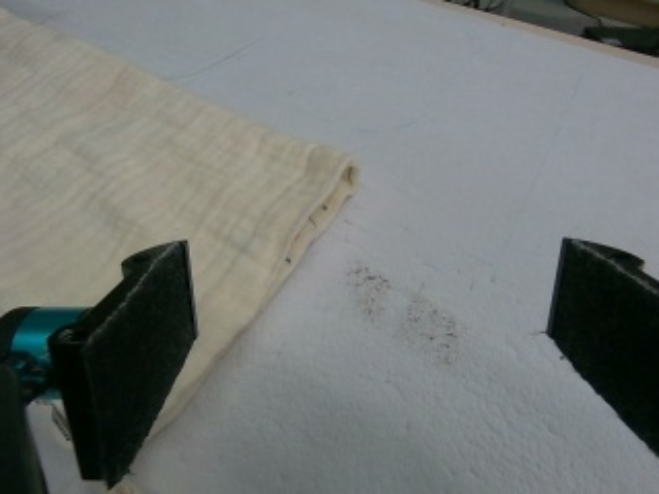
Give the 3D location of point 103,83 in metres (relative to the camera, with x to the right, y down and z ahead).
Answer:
(-0.128, -0.093, 0.251)

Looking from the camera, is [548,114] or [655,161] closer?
[655,161]

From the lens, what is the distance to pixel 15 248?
178 mm

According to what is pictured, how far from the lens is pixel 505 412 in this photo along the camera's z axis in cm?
14.5

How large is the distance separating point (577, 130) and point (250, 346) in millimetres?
224

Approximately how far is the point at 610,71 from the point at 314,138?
8.92 inches

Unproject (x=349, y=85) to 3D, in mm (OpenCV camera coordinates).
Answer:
(12, -100, 278)

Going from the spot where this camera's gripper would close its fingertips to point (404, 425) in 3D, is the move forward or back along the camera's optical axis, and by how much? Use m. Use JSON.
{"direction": "forward", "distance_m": 0.028}

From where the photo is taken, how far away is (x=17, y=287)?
165mm

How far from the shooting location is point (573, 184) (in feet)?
0.738

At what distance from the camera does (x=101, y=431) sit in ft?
0.211

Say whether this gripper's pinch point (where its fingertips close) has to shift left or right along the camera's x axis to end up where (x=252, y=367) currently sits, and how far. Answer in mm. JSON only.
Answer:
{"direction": "left", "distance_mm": 34}

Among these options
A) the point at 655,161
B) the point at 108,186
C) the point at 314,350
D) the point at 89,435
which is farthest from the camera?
the point at 655,161

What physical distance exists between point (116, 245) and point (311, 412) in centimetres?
10.5

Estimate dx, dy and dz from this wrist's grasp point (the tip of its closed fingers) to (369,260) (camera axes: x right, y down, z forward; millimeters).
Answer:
(9, -1, 72)

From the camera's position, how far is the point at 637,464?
136 millimetres

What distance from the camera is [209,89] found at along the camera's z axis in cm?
26.7

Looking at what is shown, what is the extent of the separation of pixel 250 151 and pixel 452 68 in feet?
0.535

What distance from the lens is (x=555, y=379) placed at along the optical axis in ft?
0.504

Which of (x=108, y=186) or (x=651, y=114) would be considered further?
(x=651, y=114)

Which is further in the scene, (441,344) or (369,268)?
(369,268)

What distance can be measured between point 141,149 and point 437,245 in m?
0.153

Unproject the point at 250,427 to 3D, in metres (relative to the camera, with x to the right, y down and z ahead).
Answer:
(-0.024, 0.055, 0.137)

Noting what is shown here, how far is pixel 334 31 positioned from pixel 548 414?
29.0 centimetres

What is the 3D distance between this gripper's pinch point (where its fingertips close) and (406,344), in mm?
58

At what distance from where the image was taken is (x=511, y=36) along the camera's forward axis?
343 millimetres

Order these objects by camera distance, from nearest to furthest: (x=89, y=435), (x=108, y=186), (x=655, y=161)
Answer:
(x=89, y=435) → (x=108, y=186) → (x=655, y=161)
